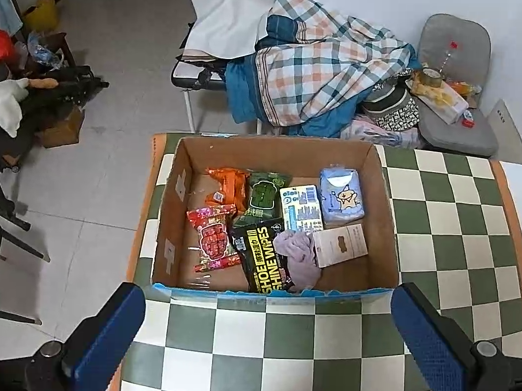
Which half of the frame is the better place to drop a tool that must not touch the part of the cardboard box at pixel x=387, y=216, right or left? left
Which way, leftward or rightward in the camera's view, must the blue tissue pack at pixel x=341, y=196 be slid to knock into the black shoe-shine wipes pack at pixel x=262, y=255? leftward
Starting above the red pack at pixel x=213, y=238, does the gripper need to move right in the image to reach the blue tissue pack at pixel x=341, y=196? yes
